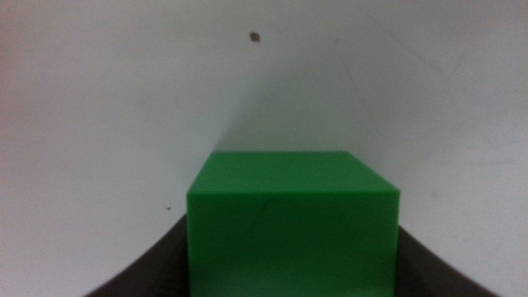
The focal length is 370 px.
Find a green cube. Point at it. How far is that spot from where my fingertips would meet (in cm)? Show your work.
Where the fingertips would meet: pixel (285, 247), depth: about 11.9 cm
Green cube: pixel (292, 211), depth: about 9.5 cm
Forward = object depth - fingertip depth = 9.5 - 11.9 = -2.4 cm
Right of the fingertips: about 0.1 cm
Down from the fingertips: about -1.5 cm
Straight-line distance = sqrt(forward^2 + right^2 + down^2) = sqrt((-2.4)^2 + 0.1^2 + (-1.5)^2) = 2.8 cm
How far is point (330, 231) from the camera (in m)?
0.096
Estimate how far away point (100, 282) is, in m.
0.153
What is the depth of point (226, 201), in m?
0.094
